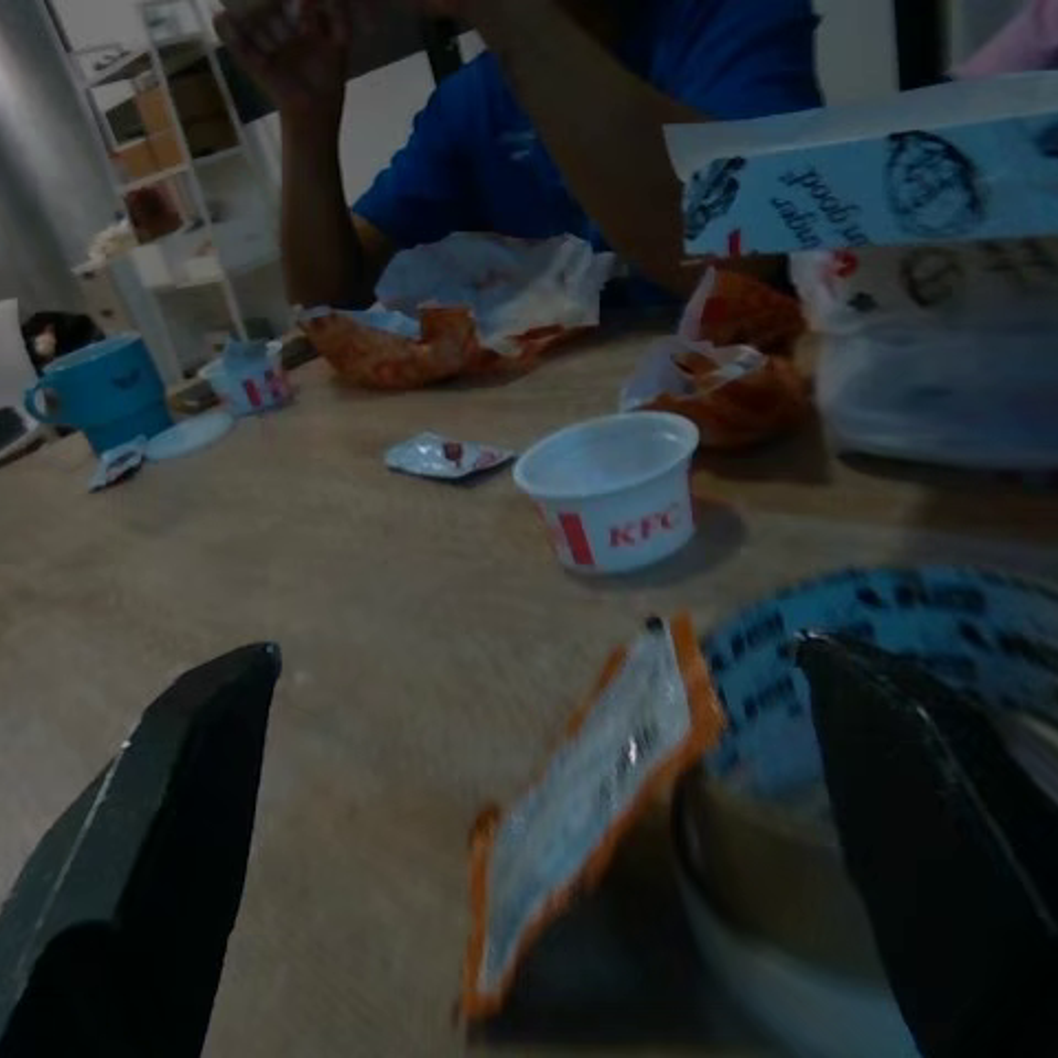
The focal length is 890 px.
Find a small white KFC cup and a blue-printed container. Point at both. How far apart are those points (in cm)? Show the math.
Small white KFC cup: at (609, 490), depth ≈ 30.7 cm
Blue-printed container: at (768, 688), depth ≈ 18.5 cm
Gap in the image plane ≈ 4.7 cm
Depth gap = 30.7 − 18.5 = 12.2 cm
Distance = √(gap in the image plane² + depth gap²) = √(4.7² + 12.2²) = 13.1 cm
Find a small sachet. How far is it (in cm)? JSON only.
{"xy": [578, 823], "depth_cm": 17.5}
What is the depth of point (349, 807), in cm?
25.0
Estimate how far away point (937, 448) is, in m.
0.302
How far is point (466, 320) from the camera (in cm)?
57.3
